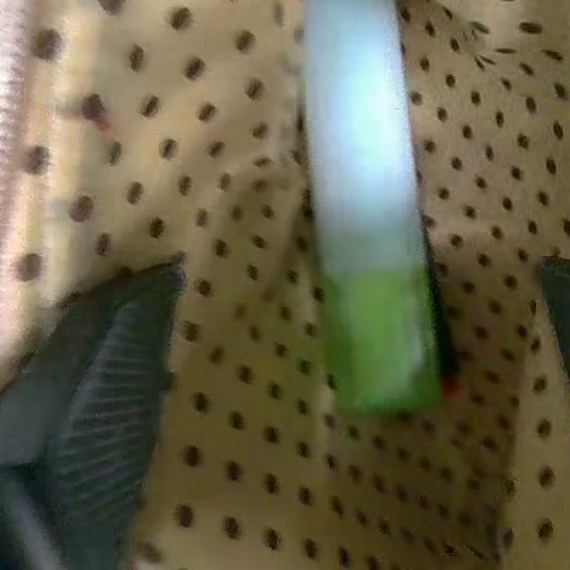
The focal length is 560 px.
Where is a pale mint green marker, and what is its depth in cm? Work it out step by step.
Location: (368, 259)
Edges: (311, 184), (416, 173)
Apparent size = √((416 - 311)² + (184 - 173)²) = 106 px
Physical size ≈ 2.6 cm
Depth = focal length × physical size / apparent size = 560 × 2.6 / 106 = 13.7 cm
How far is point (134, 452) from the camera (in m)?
0.074
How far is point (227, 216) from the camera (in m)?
0.121
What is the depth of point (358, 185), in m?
0.133
